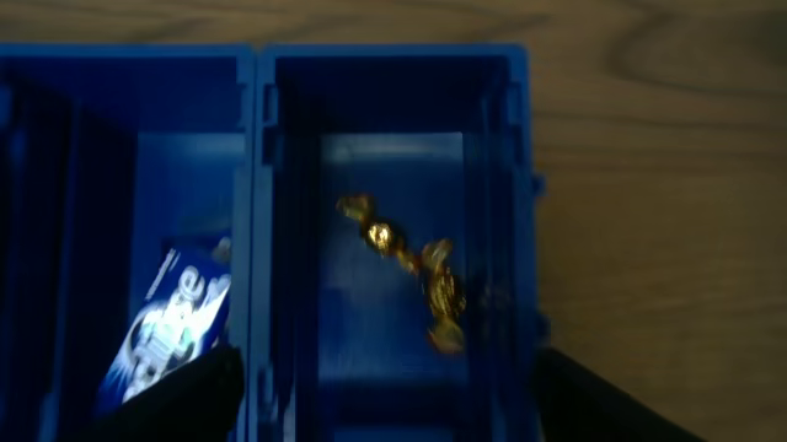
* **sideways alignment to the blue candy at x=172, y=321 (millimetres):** left: 103
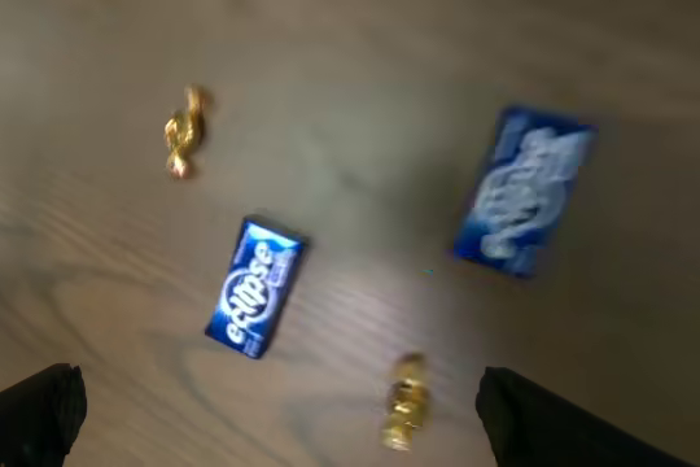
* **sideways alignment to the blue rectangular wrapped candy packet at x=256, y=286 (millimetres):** left: 32
